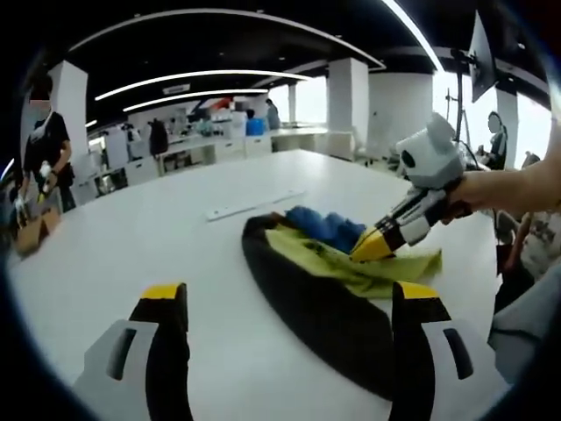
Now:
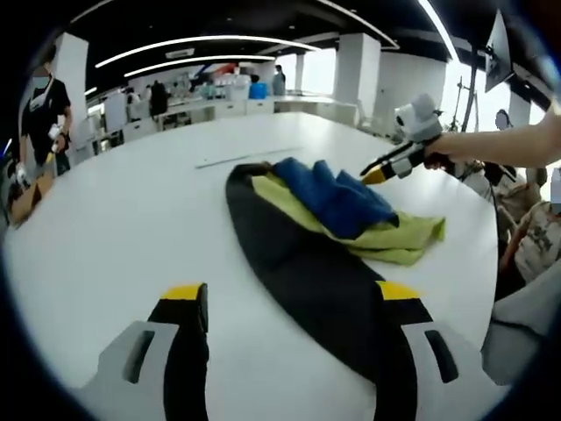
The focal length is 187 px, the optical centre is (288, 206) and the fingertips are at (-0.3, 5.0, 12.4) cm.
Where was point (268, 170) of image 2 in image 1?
[278, 221]
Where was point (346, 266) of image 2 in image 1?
[357, 307]
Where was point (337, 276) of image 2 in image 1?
[348, 318]
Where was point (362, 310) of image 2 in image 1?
[376, 335]
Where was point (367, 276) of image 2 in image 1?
[376, 315]
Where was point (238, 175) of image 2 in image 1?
[252, 230]
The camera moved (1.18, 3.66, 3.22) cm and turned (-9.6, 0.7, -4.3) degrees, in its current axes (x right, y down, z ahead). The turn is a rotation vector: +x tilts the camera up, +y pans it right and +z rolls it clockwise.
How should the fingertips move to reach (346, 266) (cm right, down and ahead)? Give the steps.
Same point in image 1: (357, 307)
Lens distortion: too large to triangulate
Estimated depth ≈ 17.6 cm
Right of the camera ≈ 5.9 cm
Down from the camera ≈ 6.0 cm
Offset = (right, down, depth) − fingertips = (5.9, 6.0, 17.6) − (-0.3, 5.0, 12.4) = (6.2, 1.0, 5.2) cm
If I closed now, would that point be between the fingertips? no
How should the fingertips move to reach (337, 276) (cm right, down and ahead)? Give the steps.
Same point in image 1: (348, 318)
Lens distortion: too large to triangulate
Estimated depth ≈ 16.5 cm
Right of the camera ≈ 4.6 cm
Down from the camera ≈ 6.7 cm
Offset = (right, down, depth) − fingertips = (4.6, 6.7, 16.5) − (-0.3, 5.0, 12.4) = (4.9, 1.7, 4.1) cm
If I closed now, would that point be between the fingertips? no
